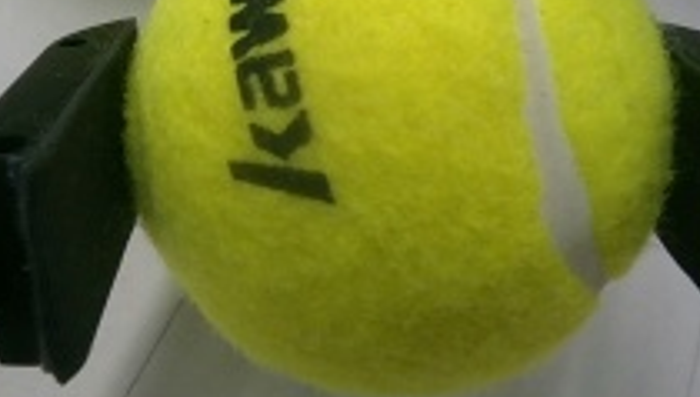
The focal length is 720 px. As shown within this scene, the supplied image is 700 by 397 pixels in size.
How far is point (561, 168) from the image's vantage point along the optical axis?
76 mm

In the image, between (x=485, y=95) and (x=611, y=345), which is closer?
(x=485, y=95)

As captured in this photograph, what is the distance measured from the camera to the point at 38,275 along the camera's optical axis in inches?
3.02

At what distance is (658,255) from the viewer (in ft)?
0.496

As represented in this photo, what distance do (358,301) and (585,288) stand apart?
1.02 inches

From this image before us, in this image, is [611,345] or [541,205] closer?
[541,205]

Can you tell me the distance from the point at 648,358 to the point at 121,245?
101 millimetres

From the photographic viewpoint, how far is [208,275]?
0.085 m

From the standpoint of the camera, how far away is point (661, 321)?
0.146m

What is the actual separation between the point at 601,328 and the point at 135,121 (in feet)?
0.321

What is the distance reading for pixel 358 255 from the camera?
3.03 inches

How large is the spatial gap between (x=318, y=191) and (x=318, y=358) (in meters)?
0.021

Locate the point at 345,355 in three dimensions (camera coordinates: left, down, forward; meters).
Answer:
(0.001, 0.017, 0.083)

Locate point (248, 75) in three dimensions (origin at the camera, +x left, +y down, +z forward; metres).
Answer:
(0.011, -0.013, 0.077)

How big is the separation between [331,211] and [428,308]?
0.048 feet

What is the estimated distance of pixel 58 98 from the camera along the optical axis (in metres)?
0.083

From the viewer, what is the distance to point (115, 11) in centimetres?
15.1

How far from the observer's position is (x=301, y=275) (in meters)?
0.079

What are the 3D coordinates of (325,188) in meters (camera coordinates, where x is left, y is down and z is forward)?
(0.003, -0.001, 0.076)

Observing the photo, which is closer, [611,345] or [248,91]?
[248,91]

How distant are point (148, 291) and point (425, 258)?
6.9 cm
